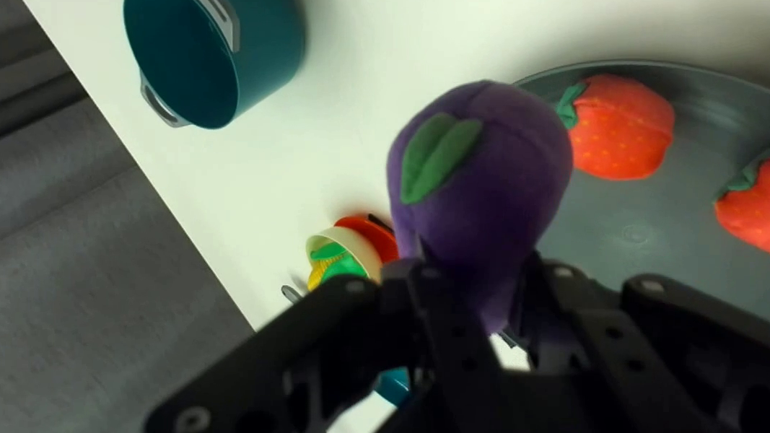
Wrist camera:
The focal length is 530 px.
Question: Does the purple plushie fit in 2 cm of space side to side? Yes or no?
Answer: No.

Question: depth from camera for the purple plushie
Report lengths in centimeters.
Answer: 12.9 cm.

